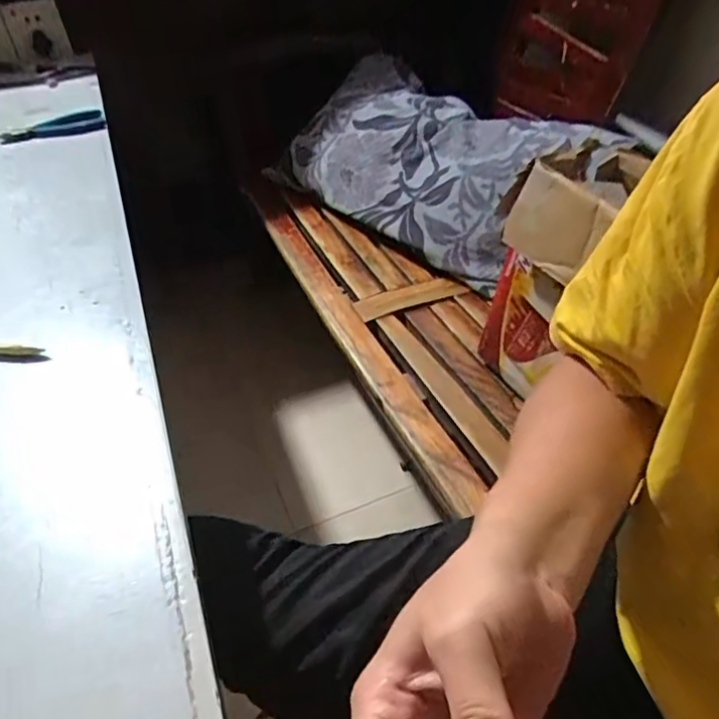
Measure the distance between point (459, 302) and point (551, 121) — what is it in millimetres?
365

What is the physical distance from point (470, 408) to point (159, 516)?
475 mm

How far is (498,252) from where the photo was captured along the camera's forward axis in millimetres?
926

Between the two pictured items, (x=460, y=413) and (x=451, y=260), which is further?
(x=451, y=260)

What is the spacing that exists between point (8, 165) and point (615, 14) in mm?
891

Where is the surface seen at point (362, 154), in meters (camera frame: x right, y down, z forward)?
(0.004, -0.351, 1.060)

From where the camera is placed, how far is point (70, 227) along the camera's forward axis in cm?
62.7

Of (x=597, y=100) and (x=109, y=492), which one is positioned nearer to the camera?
(x=109, y=492)

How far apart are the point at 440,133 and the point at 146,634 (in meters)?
0.942

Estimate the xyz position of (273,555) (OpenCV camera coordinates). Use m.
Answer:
(-0.066, 0.149, 0.471)

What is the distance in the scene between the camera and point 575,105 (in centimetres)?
100.5

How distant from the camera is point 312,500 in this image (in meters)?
1.185

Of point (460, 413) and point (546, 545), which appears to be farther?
point (460, 413)

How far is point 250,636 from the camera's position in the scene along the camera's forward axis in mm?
408

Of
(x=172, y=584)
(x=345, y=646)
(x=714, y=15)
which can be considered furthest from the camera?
(x=714, y=15)

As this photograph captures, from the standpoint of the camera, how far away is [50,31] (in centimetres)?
110.1

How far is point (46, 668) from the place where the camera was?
0.994 ft

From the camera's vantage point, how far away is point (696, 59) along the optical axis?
0.913 m

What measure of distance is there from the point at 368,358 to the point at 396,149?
16.39 inches

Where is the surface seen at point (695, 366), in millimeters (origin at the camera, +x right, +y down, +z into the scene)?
(152, 3, 279)

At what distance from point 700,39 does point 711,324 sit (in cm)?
85.3

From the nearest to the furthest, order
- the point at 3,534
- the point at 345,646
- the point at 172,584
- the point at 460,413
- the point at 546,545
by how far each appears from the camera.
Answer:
the point at 546,545 → the point at 172,584 → the point at 3,534 → the point at 345,646 → the point at 460,413

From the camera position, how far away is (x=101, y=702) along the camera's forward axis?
289 mm
